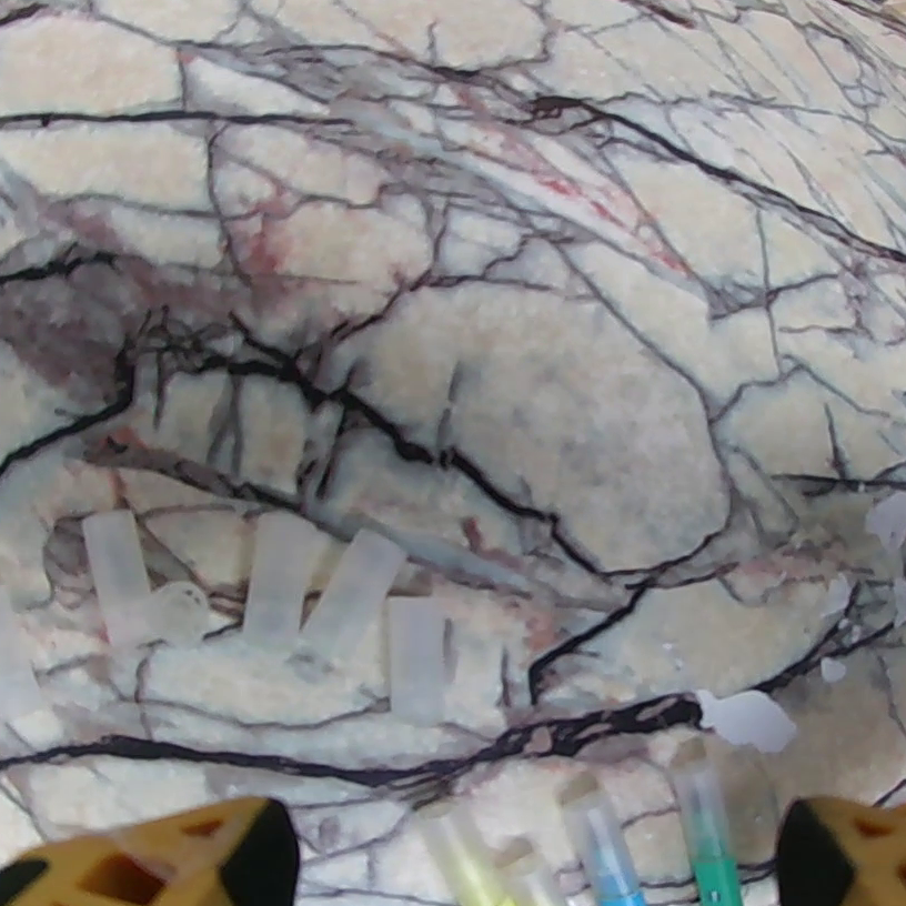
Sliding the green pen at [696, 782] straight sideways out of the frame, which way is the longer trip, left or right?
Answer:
Left.
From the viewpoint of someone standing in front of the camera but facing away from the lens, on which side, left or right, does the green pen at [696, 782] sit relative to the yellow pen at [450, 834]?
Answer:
Right.
